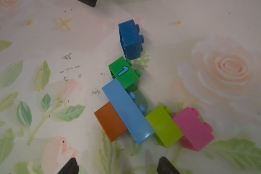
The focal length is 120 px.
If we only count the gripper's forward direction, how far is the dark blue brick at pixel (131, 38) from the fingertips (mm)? 90 mm
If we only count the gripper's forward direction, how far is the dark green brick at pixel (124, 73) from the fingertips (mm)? 63 mm
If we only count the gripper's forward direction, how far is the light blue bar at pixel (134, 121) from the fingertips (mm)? 28 mm
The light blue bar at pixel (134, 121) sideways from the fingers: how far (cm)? right by 1.5 cm
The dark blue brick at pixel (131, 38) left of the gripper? no
